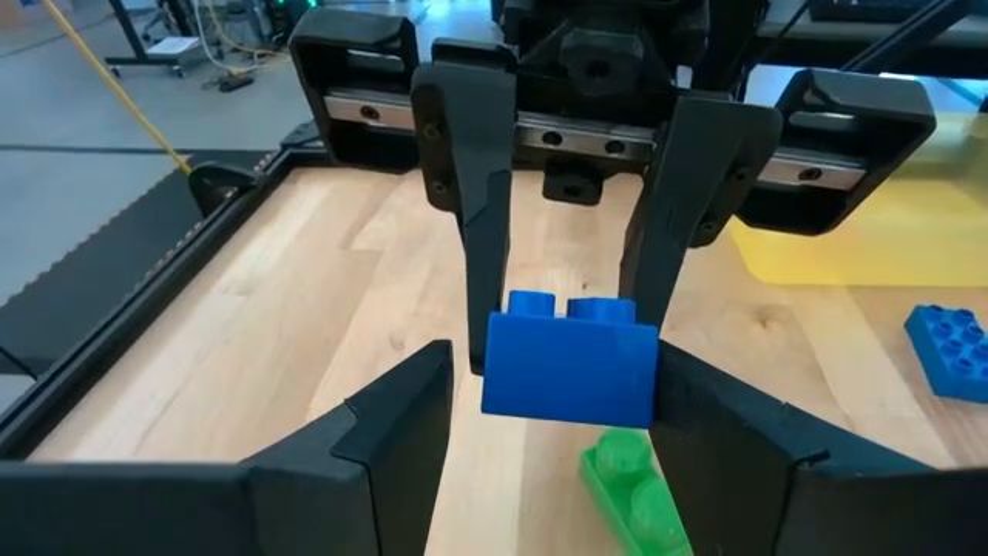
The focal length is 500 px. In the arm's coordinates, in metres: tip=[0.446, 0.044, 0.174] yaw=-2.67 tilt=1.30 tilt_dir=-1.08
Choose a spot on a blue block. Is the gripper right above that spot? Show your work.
Blue block: at (571, 363)
Spot straight below the gripper: (544, 369)
Offset right in the image ≈ 0.005 m
Offset up in the image ≈ -0.008 m
Image right, in the arm's axes = (cos(yaw), sin(yaw)) = (cos(-2.67), sin(-2.67)) = (-0.891, -0.454)
Image up, in the arm's axes = (-sin(yaw), cos(yaw)) = (0.454, -0.891)
Move = offset right * image right + offset up * image up = 0.005 * (-0.891, -0.454) + (-0.008) * (0.454, -0.891) = (-0.008, 0.005) m
Target = tip + move = (0.446, 0.044) + (-0.008, 0.005) = (0.438, 0.049) m
Length of the move = sqrt((-0.008)^2 + 0.005^2) = 0.009 m
Lined up (within 0.02 m)? 0.009 < 0.02, so yes
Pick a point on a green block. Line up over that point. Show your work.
Green block: at (629, 491)
Spot straight below the gripper: (544, 369)
Offset right in the image ≈ 0.046 m
Offset up in the image ≈ 0.061 m (as if seen from straight overhead; perspective puts the point's pixel below the landing spot)
Image right, in the arm's axes = (cos(yaw), sin(yaw)) = (cos(-2.67), sin(-2.67)) = (-0.891, -0.454)
Image up, in the arm's axes = (-sin(yaw), cos(yaw)) = (0.454, -0.891)
Move = offset right * image right + offset up * image up = 0.046 * (-0.891, -0.454) + 0.061 * (0.454, -0.891) = (-0.013, -0.075) m
Target = tip + move = (0.446, 0.044) + (-0.013, -0.075) = (0.433, -0.031) m
Length of the move = sqrt((-0.013)^2 + (-0.075)^2) = 0.076 m
Already lined up (within 0.02 m)? 0.076 >= 0.02, so no
